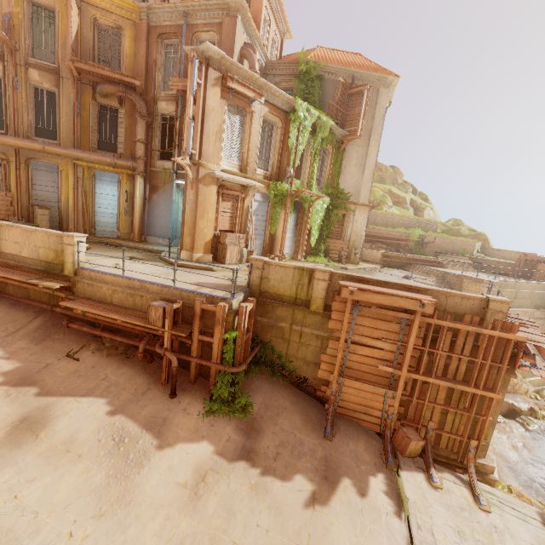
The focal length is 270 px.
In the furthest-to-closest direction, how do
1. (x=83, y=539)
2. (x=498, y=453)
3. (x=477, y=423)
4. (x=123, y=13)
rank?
1. (x=123, y=13)
2. (x=498, y=453)
3. (x=477, y=423)
4. (x=83, y=539)

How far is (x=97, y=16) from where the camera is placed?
48.1ft

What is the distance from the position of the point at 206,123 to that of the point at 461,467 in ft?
52.1

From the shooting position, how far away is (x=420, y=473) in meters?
8.01

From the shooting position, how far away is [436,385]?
342 inches

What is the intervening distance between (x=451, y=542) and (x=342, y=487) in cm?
260

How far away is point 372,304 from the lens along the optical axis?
8828 millimetres

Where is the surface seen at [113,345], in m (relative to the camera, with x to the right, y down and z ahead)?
(-5.33, 2.44, 9.15)

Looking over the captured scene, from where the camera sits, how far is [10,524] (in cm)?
486

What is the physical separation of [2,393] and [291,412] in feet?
26.3

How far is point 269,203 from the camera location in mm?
16125

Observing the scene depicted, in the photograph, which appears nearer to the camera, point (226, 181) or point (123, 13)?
point (226, 181)

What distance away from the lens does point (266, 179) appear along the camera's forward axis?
15.6 metres

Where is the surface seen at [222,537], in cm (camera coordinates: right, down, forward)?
(-98, 522, 536)

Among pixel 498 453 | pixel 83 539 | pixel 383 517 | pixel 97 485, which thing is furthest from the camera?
pixel 498 453

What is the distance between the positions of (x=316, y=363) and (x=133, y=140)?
16452 millimetres

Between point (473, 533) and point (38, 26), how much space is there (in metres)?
26.7

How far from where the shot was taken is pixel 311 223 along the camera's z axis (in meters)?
18.7

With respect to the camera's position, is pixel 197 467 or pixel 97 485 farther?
pixel 197 467

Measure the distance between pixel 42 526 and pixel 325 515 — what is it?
18.3ft

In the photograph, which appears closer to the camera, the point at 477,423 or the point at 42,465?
the point at 42,465

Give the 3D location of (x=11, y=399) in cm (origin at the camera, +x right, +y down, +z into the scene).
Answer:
(-677, 330, 707)

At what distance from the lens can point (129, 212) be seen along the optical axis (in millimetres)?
17281
